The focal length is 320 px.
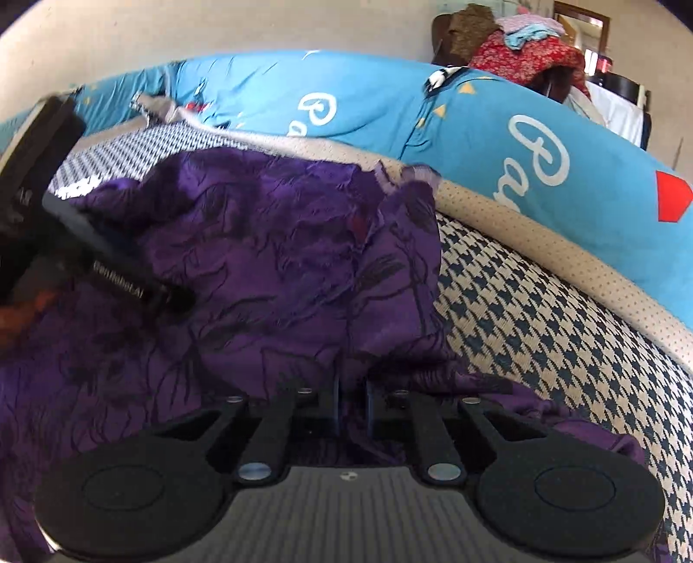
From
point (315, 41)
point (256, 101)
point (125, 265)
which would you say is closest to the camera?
point (125, 265)

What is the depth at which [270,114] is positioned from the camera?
469mm

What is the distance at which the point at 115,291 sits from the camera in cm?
14.6

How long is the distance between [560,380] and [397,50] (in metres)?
1.46

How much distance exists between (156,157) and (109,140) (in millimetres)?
275

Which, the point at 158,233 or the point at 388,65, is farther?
the point at 388,65

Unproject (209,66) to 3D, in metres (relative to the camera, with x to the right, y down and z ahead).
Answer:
(-0.324, -0.547, 0.556)

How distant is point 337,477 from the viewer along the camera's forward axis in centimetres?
5.6

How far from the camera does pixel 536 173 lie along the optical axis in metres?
0.29

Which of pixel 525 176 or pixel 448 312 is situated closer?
pixel 448 312

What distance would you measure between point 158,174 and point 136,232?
64 mm

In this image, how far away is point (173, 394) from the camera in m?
0.17

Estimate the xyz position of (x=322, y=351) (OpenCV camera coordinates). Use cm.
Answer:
(-1.6, 3.1, 19.3)

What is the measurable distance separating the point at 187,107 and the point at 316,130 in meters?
0.45

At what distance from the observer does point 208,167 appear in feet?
0.99

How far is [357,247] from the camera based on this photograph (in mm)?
266

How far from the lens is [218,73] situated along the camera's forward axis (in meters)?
0.54
